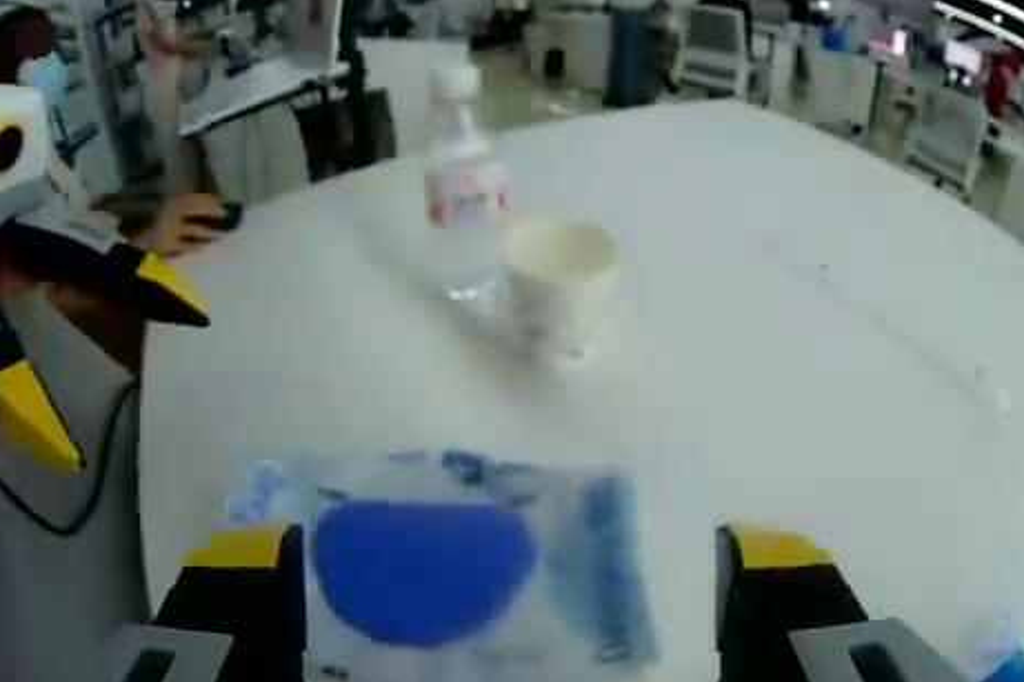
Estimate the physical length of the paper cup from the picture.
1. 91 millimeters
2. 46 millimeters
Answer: 1. 91 millimeters
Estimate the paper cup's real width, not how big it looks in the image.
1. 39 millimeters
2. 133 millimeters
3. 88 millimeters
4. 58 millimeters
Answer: 4. 58 millimeters
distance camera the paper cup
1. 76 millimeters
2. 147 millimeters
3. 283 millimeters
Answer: 3. 283 millimeters
